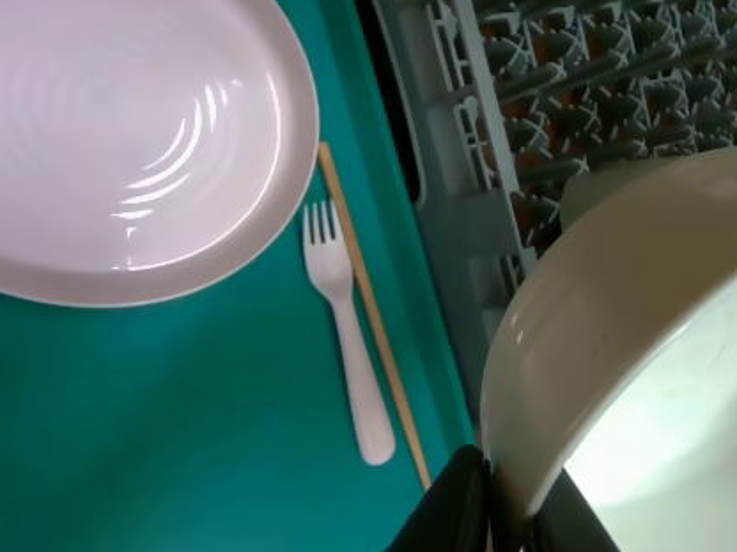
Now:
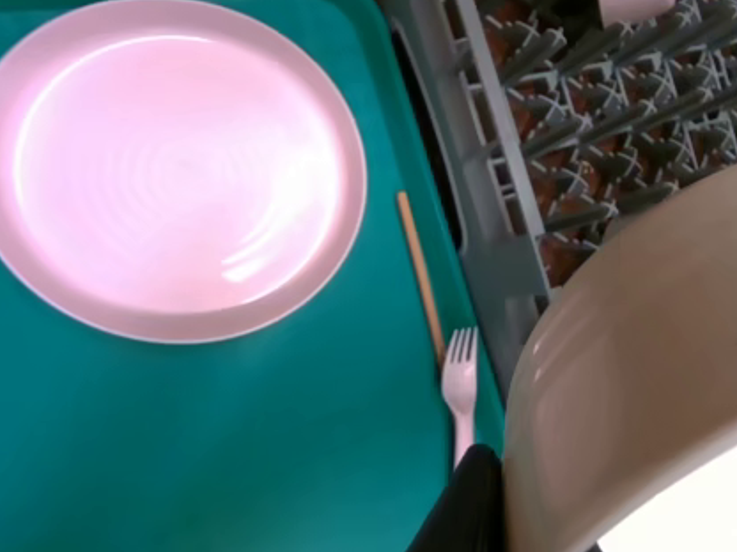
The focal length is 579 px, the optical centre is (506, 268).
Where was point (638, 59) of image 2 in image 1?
[601, 7]
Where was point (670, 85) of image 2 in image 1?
[629, 38]
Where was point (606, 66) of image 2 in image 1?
[568, 12]
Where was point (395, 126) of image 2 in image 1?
[346, 62]
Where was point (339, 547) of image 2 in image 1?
[285, 520]
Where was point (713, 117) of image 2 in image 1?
[666, 75]
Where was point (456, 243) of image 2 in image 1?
[411, 195]
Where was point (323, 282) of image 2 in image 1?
[267, 235]
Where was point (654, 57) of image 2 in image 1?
[615, 6]
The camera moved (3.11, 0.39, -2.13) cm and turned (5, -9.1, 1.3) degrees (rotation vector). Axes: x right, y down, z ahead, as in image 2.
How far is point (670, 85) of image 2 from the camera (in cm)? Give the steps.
Match in image 1: (629, 38)
Lens distortion: small
With the camera's turn undone = (629, 38) rotated by (-5, 9.1, -1.3) degrees = (719, 82)
Parallax in x = 719 - 670 = 49 px
Pixels from centre = 719 - 506 = 213 px
Depth = (focal length * move right - pixels from centre * move ahead) / parallax = (579 * 3.11 - 213 * (-2.13)) / 49 = (1800.69 - (-453.69)) / 49 = 2254.38 / 49 = 46.0 cm
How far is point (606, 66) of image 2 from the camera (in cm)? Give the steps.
Match in image 1: (568, 12)
Lens distortion: small
With the camera's turn undone = (568, 12) rotated by (-5, 9.1, -1.3) degrees = (654, 62)
Parallax in x = 654 - 606 = 48 px
Pixels from centre = 654 - 506 = 148 px
Depth = (focal length * move right - pixels from centre * move ahead) / parallax = (579 * 3.11 - 148 * (-2.13)) / 48 = (1800.69 - (-315.24)) / 48 = 2115.93 / 48 = 44.1 cm
